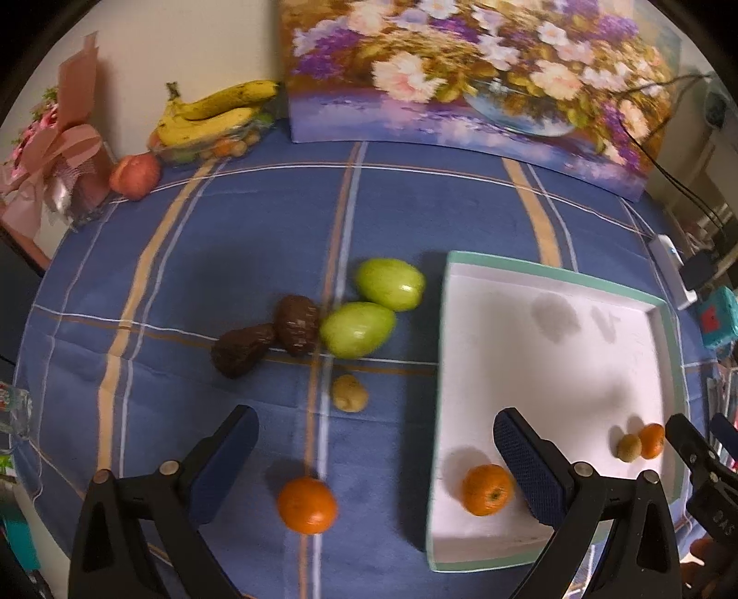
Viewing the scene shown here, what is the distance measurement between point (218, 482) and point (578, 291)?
299mm

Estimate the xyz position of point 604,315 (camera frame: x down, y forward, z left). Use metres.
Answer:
(-0.008, 0.217, -0.234)

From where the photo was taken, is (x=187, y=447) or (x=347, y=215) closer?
(x=187, y=447)

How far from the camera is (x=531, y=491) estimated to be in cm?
7.1

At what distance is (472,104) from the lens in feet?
0.853

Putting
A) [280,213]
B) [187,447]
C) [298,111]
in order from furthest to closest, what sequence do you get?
[298,111], [280,213], [187,447]

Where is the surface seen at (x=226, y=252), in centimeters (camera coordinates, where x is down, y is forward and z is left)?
(-7.0, 24.3, 14.2)

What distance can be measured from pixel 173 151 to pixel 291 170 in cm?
21.1

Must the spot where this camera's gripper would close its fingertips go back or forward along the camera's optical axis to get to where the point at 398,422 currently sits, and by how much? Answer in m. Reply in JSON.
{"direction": "forward", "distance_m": 0.057}

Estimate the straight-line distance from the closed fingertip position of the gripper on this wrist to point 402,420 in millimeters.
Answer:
69

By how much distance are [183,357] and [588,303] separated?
38.0cm

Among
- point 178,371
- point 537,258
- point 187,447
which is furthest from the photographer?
point 537,258

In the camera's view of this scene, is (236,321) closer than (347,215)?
Yes

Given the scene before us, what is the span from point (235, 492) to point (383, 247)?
0.233 m

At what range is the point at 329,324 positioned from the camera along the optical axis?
18.4 cm

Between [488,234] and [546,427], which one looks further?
[488,234]

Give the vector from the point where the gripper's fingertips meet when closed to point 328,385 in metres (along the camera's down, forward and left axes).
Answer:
(0.010, 0.067, 0.032)

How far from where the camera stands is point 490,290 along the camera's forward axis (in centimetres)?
22.5

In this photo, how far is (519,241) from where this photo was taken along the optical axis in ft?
0.798

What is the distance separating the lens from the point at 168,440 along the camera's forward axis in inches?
6.83

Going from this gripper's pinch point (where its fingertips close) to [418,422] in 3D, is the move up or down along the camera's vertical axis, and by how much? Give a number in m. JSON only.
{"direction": "down", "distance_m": 0.034}

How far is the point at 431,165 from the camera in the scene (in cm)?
29.4

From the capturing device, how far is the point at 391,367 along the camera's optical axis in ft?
0.665

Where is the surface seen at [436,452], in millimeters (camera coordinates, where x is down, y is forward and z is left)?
(77, 154, -38)

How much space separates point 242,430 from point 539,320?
0.232 meters

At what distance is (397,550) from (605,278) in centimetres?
32.7

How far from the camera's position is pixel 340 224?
9.93 inches
